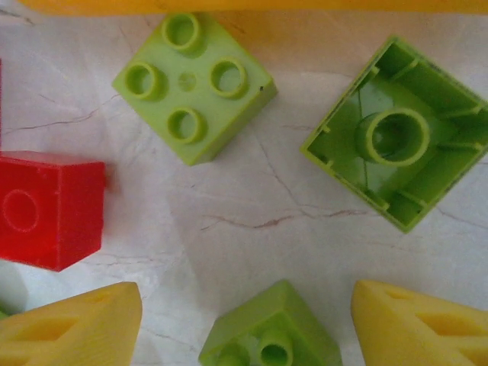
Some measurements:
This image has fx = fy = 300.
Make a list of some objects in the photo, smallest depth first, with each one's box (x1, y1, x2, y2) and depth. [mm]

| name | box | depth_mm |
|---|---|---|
| green toy brick | [301, 37, 488, 233] | 75 |
| green toy brick | [113, 13, 277, 165] | 75 |
| green toy brick | [199, 280, 342, 366] | 81 |
| red toy brick | [0, 151, 105, 271] | 87 |

